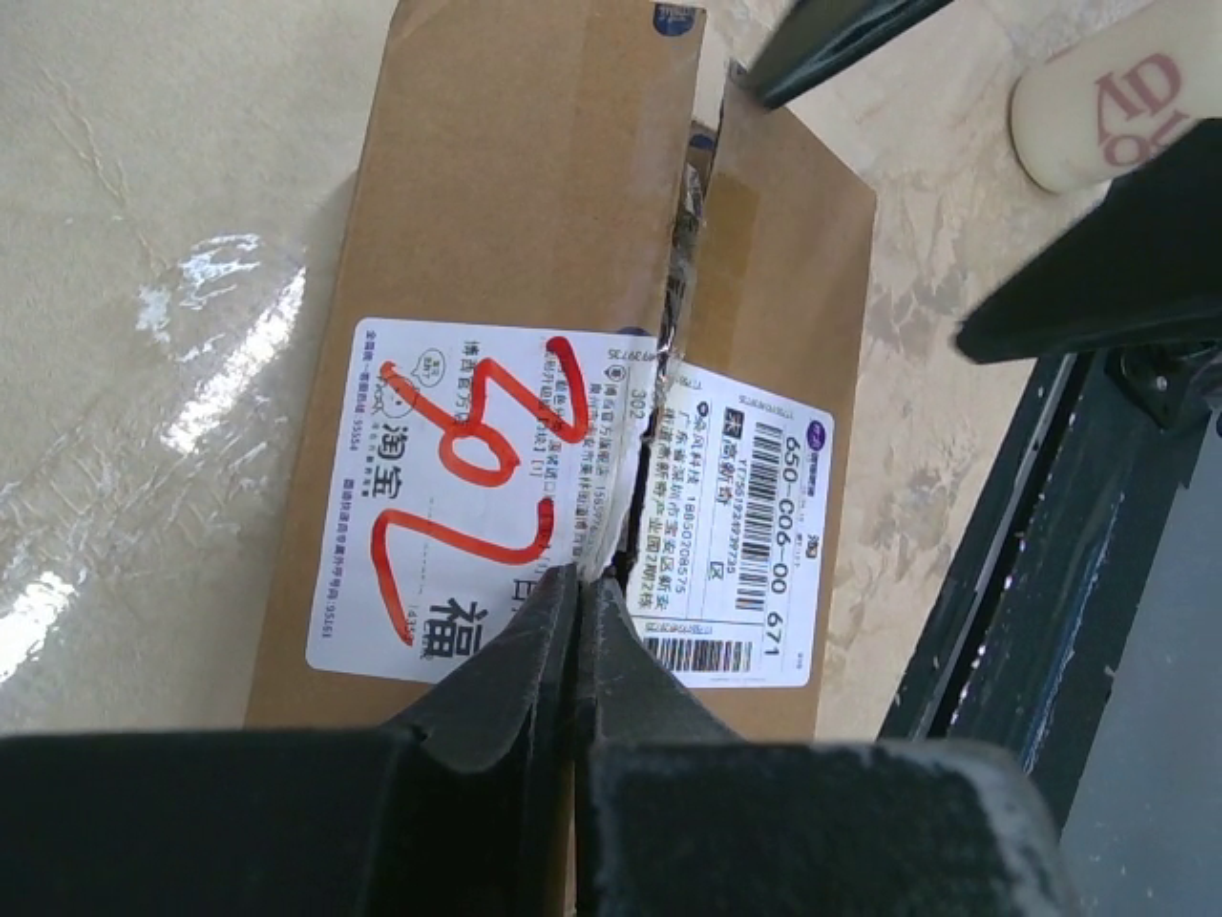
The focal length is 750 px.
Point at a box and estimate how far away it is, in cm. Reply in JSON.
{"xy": [506, 256], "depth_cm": 16.0}
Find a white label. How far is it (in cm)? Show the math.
Pixel: (722, 583)
Opposite edges: (714, 687), (743, 385)
Apparent span = √((743 − 714)² + (687 − 385)²) = 303 px
Actual span ≈ 7.4 cm
Distance = focal length × actual span ÷ apparent span = 750 × 7.4 ÷ 303 = 18.3 cm
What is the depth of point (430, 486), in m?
0.154
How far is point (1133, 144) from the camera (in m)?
0.388
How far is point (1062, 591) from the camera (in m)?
0.430
